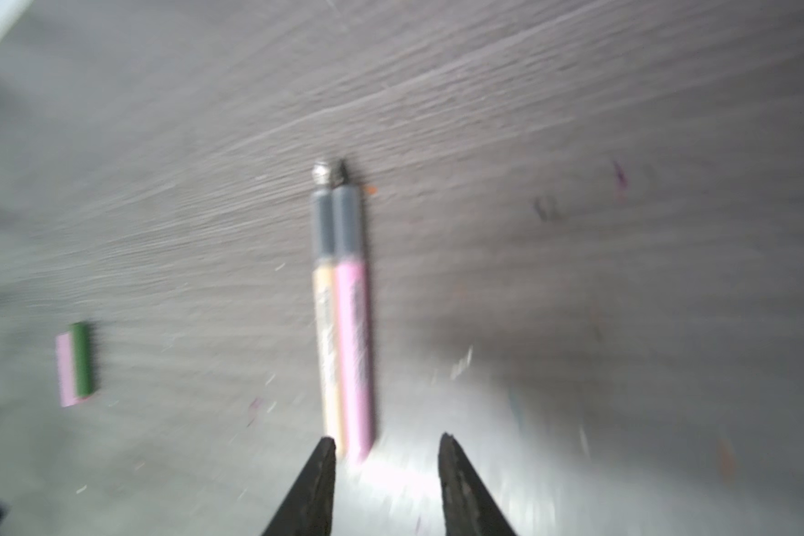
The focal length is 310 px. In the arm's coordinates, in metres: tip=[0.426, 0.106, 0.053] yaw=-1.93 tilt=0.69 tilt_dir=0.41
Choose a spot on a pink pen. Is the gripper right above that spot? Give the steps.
Pink pen: pixel (352, 307)
Going straight down, the gripper lands at: (431, 408)
Offset right in the picture: about -0.031 m
Offset up in the picture: about 0.039 m
Picture right, in the arm's axes = (cos(yaw), sin(yaw)) = (cos(-1.93), sin(-1.93)) = (-0.352, -0.936)
Picture up, in the arm's axes = (-sin(yaw), cos(yaw)) = (0.936, -0.352)
Move = offset right * picture right + offset up * picture up = -0.031 * (-0.352, -0.936) + 0.039 * (0.936, -0.352) = (0.047, 0.015) m
New position = tip + move = (0.426, 0.106) + (0.047, 0.015) = (0.473, 0.121) m
Distance to move = sqrt(0.047^2 + 0.015^2) = 0.049 m
Lined up (within 0.02 m)? 0.049 >= 0.02, so no
